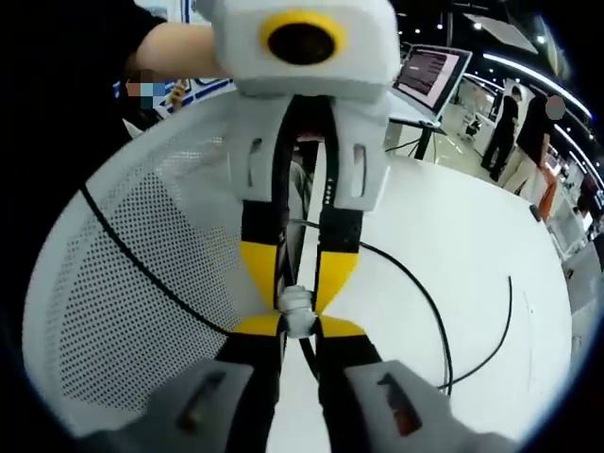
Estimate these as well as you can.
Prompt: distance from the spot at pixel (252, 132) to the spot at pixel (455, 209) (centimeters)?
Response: 49.7

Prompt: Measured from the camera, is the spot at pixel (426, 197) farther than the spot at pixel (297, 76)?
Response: yes

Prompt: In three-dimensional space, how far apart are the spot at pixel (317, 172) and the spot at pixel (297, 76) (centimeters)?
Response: 37.7

